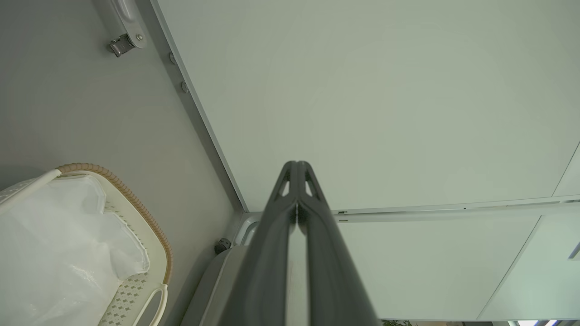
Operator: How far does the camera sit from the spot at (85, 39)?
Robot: ~18.9 inches.
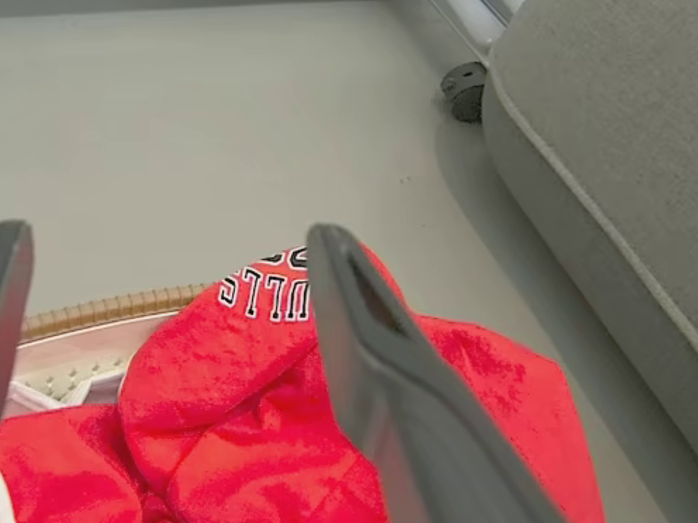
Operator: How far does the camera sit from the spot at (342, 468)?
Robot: ~14.4 inches.
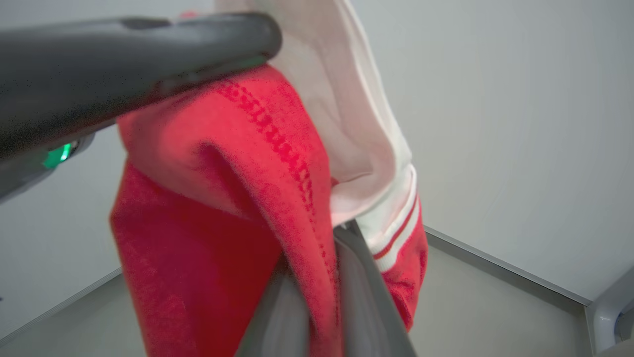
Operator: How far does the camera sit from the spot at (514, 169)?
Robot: ~21.1 inches.
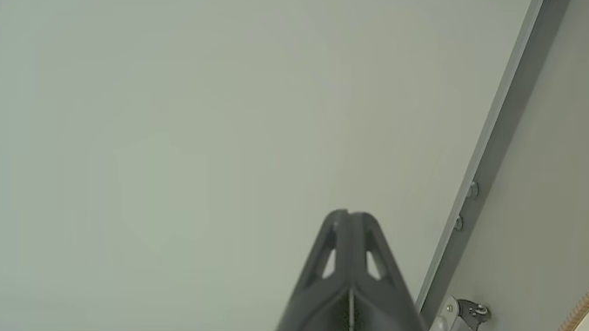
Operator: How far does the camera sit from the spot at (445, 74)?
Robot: ~28.6 inches.
